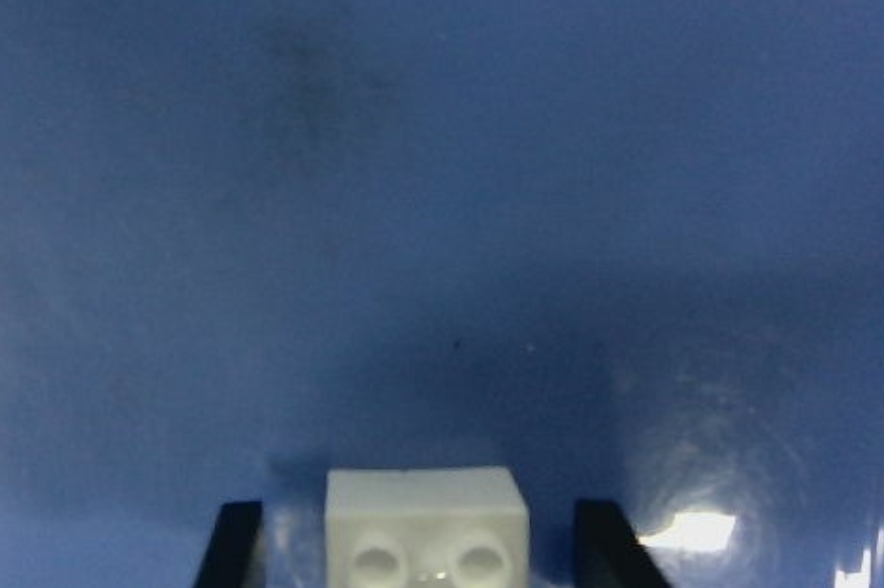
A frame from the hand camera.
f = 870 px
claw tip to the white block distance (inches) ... 0.3
